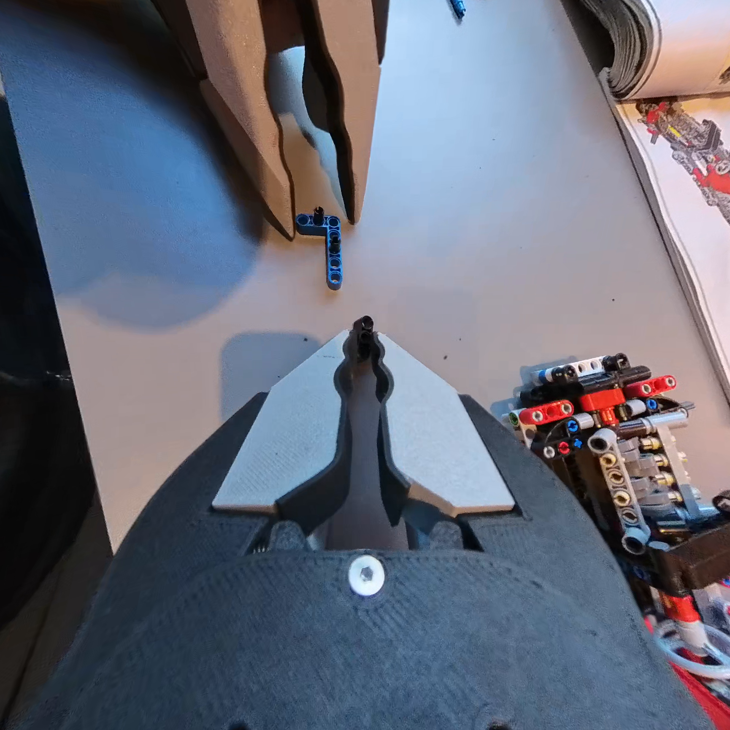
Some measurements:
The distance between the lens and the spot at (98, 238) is 14.9 centimeters.
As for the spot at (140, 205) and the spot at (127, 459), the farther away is the spot at (140, 205).
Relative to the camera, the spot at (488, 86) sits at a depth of 21.3 centimeters.
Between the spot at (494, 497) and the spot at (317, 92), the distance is 20.1 centimeters.
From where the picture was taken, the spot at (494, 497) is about 6.6 centimeters away.
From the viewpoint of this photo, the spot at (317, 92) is 15.9 centimeters away.
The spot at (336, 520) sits 14.2 centimeters from the camera.
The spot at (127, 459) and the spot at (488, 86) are 31.1 centimeters apart.
